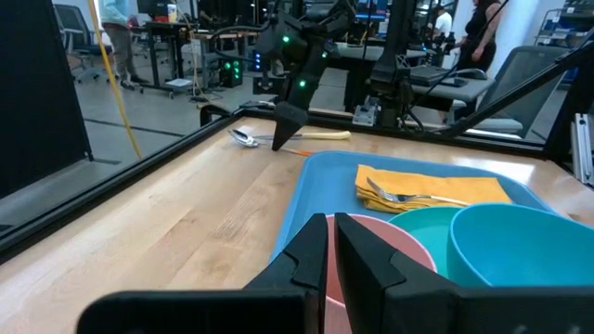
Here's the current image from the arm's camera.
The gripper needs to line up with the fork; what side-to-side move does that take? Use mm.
126 mm to the right.
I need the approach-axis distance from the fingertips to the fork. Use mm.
288 mm.
